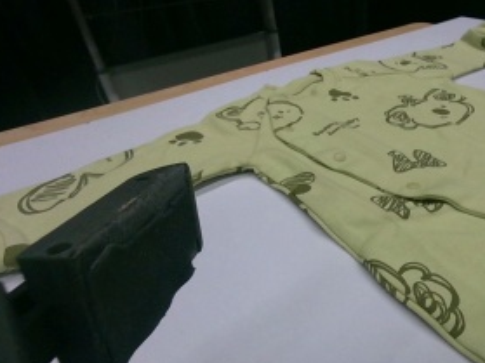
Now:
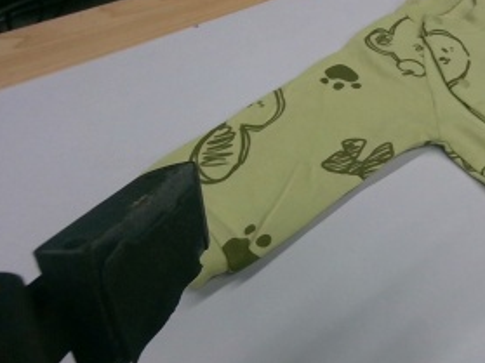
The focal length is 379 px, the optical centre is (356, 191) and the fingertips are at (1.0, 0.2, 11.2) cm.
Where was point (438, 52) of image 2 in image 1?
[274, 113]
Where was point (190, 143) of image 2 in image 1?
[26, 188]
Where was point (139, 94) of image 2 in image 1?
[8, 164]
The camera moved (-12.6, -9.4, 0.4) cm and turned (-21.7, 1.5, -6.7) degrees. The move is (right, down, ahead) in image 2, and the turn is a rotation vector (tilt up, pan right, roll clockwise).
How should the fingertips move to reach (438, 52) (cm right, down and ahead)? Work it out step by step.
In image 1: (274, 113)
Lens distortion: small
Corrected for the turn = (274, 113) rotated by (21.7, -1.5, 6.7) degrees = (269, -71)
Shift in x = 269 - 438 = -169 px
Pixels from centre = 269 - 356 = -87 px
Depth = (focal length * move right - pixels from centre * move ahead) / shift = (379 * (-12.6) - (-87) * 0.4) / (-169) = (-4775.4 - (-34.8)) / (-169) = -4740.6 / (-169) = 28.1 cm
Right of the camera = (x - centre x) * depth / focal length = (438 - 356) * 28.1 / 379 = 6.1 cm
Down from the camera = (y - centre y) * depth / focal length = (52 - 191) * 28.1 / 379 = -10.3 cm
Offset = (right, down, depth) - fingertips = (6.1, -10.3, 28.1) - (1.0, 0.2, 11.2) = (5.1, -10.5, 16.9) cm
Is that point where the fingertips would close? no
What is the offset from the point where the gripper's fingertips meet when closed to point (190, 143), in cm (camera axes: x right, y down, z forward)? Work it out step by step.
In image 1: (26, 188)
Lens distortion: small
Corrected for the turn = (26, 188) rotated by (21.7, -1.5, 6.7) degrees = (-16, -11)
Shift in x = -16 - 190 = -206 px
Pixels from centre = -16 - 356 = -372 px
Depth = (focal length * move right - pixels from centre * move ahead) / shift = (379 * (-12.6) - (-372) * 0.4) / (-206) = (-4775.4 - (-148.8)) / (-206) = -4626.6 / (-206) = 22.5 cm
Right of the camera = (x - centre x) * depth / focal length = (190 - 356) * 22.5 / 379 = -9.9 cm
Down from the camera = (y - centre y) * depth / focal length = (143 - 191) * 22.5 / 379 = -2.8 cm
Offset = (right, down, depth) - fingertips = (-9.9, -2.8, 22.5) - (1.0, 0.2, 11.2) = (-10.9, -3.0, 11.3) cm
Is that point where the fingertips would close? no
